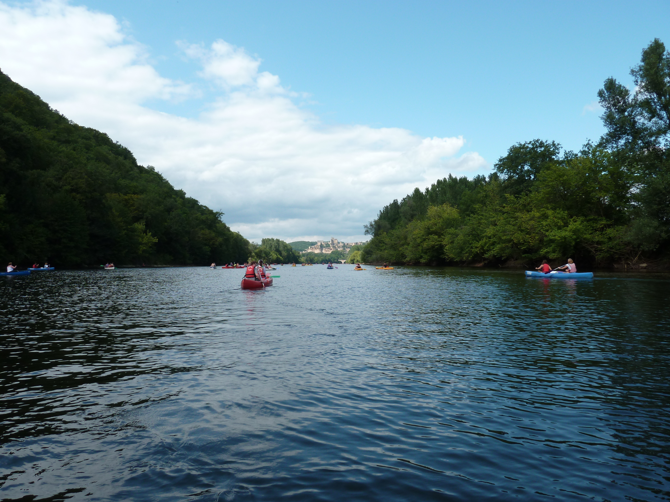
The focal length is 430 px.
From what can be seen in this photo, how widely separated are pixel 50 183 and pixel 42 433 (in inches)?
3165

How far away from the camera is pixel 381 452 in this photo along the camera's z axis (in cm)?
593

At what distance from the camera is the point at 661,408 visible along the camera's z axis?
764cm

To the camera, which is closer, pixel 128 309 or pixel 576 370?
pixel 576 370

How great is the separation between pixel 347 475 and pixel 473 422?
273 centimetres

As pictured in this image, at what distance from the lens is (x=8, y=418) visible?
7.19 metres

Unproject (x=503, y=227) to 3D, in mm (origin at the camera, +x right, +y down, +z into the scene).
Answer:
(28657, -4041, 73875)

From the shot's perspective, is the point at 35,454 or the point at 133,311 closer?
the point at 35,454

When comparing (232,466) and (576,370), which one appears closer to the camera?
(232,466)

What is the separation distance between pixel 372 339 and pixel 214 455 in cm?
887

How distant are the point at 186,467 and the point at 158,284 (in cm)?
3993

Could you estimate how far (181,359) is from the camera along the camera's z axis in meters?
11.5

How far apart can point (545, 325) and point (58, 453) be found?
16.0 m

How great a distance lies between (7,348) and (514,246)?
241ft

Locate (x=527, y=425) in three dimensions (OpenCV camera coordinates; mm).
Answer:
(3064, 2776, 6895)

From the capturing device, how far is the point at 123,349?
12.7 meters

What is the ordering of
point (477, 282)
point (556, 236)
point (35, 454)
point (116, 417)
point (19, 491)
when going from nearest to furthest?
point (19, 491)
point (35, 454)
point (116, 417)
point (477, 282)
point (556, 236)

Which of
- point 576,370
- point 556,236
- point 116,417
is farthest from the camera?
point 556,236

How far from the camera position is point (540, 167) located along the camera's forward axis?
75938 millimetres

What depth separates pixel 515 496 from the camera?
481 cm

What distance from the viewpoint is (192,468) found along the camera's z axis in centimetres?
550

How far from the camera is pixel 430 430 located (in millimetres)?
6676

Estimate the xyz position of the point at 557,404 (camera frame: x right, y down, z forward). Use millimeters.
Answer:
(4065, 2805, 7910)
